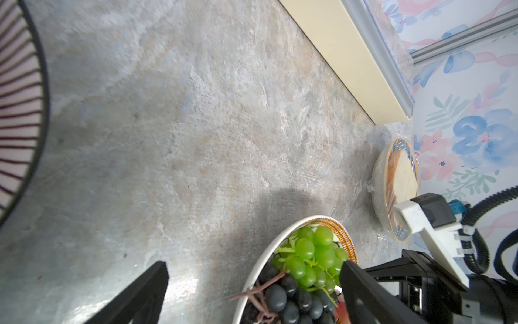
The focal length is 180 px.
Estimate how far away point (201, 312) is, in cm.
15.4
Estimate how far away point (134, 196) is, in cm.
13.0
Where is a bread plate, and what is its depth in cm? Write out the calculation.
Pixel: (378, 182)
Opposite edges: (386, 229), (404, 138)
Apparent span = √((404 - 386)² + (229 - 138)²) = 93 px
Actual span ≈ 17.8 cm
Depth = focal length · actual span / apparent span = 180 · 17.8 / 93 = 34.5 cm
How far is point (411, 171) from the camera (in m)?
0.390
